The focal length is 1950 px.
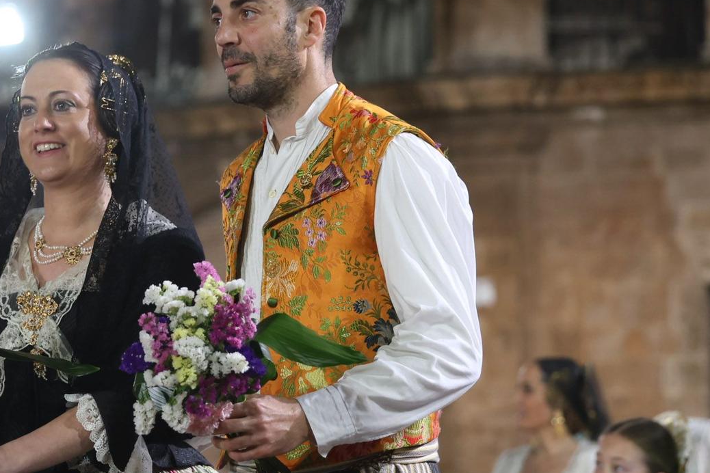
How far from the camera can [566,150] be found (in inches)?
641

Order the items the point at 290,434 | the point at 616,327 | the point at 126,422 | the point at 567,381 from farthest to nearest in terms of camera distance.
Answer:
the point at 616,327, the point at 567,381, the point at 126,422, the point at 290,434

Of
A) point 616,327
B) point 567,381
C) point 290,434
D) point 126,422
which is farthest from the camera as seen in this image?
point 616,327

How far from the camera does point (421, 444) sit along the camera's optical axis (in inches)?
162

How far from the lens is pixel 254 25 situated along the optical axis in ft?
13.9

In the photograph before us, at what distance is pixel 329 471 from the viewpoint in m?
4.03

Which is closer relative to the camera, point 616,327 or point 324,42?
point 324,42

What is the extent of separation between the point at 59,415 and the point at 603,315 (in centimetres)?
1173

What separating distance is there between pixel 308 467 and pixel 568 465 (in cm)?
541

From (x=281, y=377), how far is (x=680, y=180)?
40.2 ft

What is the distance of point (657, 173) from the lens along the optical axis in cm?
1608

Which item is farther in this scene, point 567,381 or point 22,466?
point 567,381

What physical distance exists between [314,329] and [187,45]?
47.4 ft

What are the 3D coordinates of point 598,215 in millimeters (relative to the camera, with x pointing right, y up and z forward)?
(2010, 172, 16143)

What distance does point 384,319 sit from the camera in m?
4.07

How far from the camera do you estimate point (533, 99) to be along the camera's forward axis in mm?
16215

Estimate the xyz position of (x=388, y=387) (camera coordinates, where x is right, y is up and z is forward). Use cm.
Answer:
(7, -30, 382)

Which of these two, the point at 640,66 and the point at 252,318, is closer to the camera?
the point at 252,318

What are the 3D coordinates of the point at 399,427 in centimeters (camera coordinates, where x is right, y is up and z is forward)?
(9, -38, 388)

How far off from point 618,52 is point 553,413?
7981 mm

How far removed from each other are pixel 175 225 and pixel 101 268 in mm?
240

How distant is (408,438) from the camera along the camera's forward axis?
4065mm

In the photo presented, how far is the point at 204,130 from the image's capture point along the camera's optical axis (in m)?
17.4
